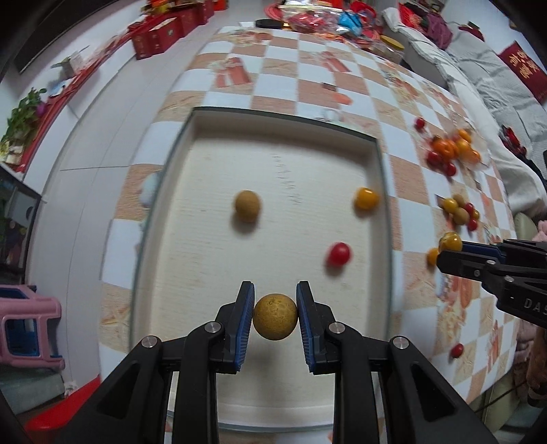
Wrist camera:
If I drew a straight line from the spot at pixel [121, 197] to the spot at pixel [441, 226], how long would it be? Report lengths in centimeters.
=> 39.1 centimeters
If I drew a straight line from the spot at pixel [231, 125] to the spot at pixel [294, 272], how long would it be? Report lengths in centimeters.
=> 16.8 centimeters
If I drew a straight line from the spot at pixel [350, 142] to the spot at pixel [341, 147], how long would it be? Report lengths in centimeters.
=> 1.3 centimeters
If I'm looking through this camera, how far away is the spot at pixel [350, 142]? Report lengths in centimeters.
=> 21.4 centimeters
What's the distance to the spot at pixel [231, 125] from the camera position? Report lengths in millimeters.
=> 207 millimeters
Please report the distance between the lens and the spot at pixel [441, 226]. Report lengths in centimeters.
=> 22.1 centimeters
